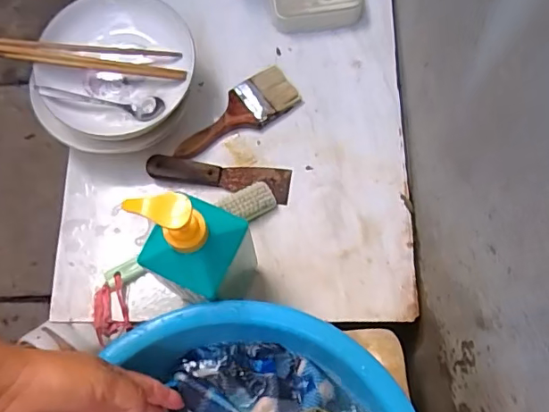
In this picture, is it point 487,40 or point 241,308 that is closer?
point 487,40

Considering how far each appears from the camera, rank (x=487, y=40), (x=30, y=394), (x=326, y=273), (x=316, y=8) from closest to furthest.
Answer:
(x=30, y=394) → (x=487, y=40) → (x=326, y=273) → (x=316, y=8)

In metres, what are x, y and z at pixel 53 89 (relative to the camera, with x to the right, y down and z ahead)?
(-0.272, -0.142, 0.645)

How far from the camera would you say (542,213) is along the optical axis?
0.288 metres

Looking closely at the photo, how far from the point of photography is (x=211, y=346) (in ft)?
1.615

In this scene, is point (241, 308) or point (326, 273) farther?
point (326, 273)

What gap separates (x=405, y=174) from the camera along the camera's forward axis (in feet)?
2.234

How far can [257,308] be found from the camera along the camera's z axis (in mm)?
463

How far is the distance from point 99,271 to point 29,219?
0.526 metres

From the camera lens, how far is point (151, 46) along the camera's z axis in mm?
666

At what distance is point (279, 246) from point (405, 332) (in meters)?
0.200

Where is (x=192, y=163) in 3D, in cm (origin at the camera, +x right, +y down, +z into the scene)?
(-10.6, -5.5, 66.8)

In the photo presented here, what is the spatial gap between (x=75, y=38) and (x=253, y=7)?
25.4 centimetres

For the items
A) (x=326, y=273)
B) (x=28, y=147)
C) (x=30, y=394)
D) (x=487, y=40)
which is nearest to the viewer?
(x=30, y=394)

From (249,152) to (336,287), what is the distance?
0.700 feet

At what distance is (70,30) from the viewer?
0.674 meters

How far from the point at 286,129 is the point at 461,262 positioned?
33.4 cm

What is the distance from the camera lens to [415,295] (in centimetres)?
62.4

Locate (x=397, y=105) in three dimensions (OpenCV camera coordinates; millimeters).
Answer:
(172, -139, 713)

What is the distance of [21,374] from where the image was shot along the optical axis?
1.149ft

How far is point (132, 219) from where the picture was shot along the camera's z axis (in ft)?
2.156

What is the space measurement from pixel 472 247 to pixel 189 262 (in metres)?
0.243

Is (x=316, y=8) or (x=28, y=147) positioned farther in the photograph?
(x=28, y=147)
